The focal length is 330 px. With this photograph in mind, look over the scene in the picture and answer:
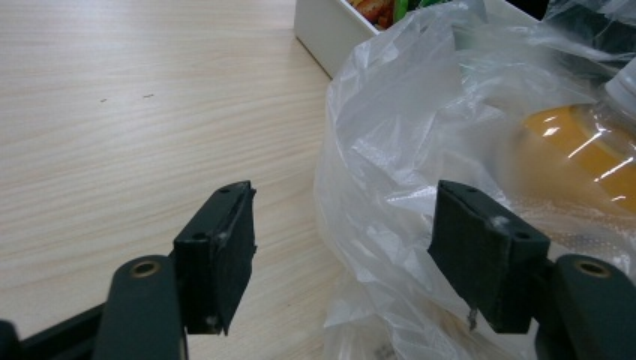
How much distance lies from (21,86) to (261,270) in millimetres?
238

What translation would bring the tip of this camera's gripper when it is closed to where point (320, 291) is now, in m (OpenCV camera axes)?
(-0.008, 0.061, 0.087)

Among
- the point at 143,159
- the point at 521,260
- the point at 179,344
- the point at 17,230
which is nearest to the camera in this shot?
the point at 179,344

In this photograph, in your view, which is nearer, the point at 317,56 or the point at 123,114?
the point at 123,114

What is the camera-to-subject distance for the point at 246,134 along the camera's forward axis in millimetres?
274

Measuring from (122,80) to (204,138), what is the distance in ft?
0.324

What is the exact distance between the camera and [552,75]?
10.42 inches

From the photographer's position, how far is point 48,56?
0.278 metres

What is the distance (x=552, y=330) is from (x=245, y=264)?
73 mm

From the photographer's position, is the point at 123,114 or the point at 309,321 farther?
the point at 123,114

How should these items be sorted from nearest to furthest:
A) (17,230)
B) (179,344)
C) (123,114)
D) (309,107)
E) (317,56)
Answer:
(179,344) → (17,230) → (123,114) → (309,107) → (317,56)

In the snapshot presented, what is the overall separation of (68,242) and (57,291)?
29mm

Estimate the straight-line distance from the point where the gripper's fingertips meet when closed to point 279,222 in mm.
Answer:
119

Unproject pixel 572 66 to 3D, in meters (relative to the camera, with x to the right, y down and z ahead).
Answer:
(0.206, -0.092, 0.261)

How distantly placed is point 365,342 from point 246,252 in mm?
124

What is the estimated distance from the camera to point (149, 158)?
0.768 ft

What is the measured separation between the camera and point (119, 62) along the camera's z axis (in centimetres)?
29.5

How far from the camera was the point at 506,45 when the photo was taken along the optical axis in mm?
276

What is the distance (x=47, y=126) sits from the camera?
9.09 inches

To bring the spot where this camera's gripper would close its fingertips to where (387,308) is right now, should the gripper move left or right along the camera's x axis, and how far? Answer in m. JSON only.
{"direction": "right", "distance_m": 0.020}

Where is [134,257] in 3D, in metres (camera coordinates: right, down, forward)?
(-0.106, 0.044, 0.187)

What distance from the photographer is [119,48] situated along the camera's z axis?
308mm

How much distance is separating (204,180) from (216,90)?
0.355ft

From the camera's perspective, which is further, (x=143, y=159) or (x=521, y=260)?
(x=143, y=159)

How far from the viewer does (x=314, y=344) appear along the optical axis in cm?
18.0

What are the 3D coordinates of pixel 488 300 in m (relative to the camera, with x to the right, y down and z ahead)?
(0.040, 0.028, 0.076)

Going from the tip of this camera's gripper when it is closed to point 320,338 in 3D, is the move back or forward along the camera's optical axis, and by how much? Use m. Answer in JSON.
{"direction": "forward", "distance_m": 0.069}
